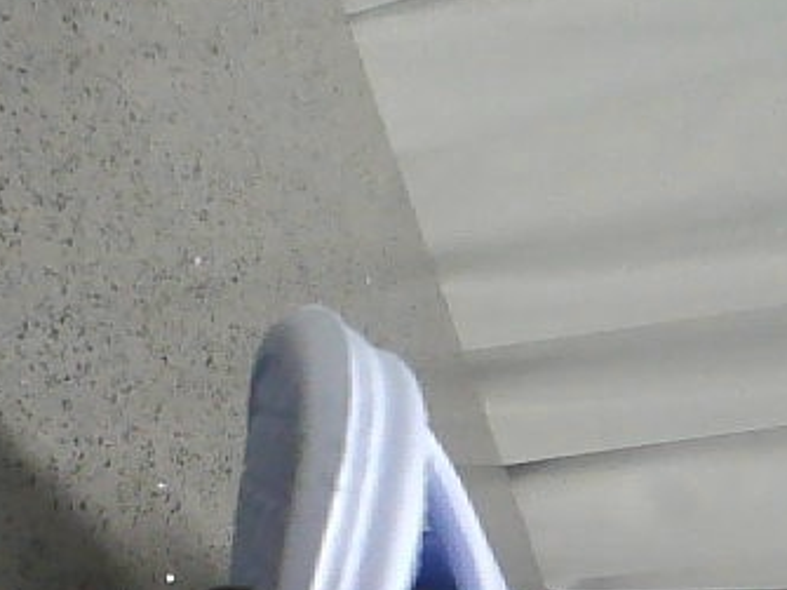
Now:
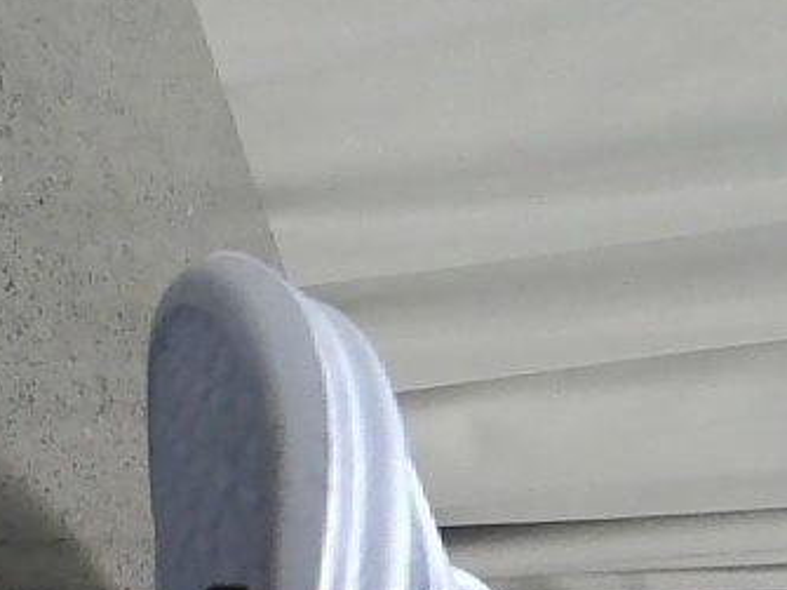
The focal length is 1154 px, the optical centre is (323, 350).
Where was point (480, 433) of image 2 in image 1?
[661, 497]
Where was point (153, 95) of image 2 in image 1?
[332, 171]
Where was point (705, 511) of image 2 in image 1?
out of view
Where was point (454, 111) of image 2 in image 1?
[628, 171]
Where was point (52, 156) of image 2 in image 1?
[244, 236]
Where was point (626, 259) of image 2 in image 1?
out of view
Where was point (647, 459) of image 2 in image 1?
out of view
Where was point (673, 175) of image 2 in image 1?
out of view
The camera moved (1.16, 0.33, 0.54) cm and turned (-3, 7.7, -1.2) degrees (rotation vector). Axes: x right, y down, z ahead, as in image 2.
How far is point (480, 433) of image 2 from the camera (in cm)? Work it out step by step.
Same point in image 1: (661, 497)
Lens distortion: small
Corrected for the turn = (661, 497) rotated by (3, -7.7, 1.2) degrees = (494, 438)
Disparity in x = 494 − 480 = 14 px
Pixels from centre = 494 − 323 = 171 px
Depth = (focal length × move right − pixels from centre × move ahead) / disparity = (1154 × 1.16 − 171 × 0.54) / 14 = (1338.64 − 92.34) / 14 = 1246.3 / 14 = 89.0 cm
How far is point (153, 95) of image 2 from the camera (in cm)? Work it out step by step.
Same point in image 1: (332, 171)
Lens distortion: small
Corrected for the turn = (332, 171) rotated by (3, -7.7, 1.2) degrees = (180, 105)
Disparity in x = 180 − 153 = 27 px
Pixels from centre = 180 − 323 = -143 px
Depth = (focal length × move right − pixels from centre × move ahead) / disparity = (1154 × 1.16 − (-143) × 0.54) / 27 = (1338.64 − (-77.22)) / 27 = 1415.86 / 27 = 52.4 cm
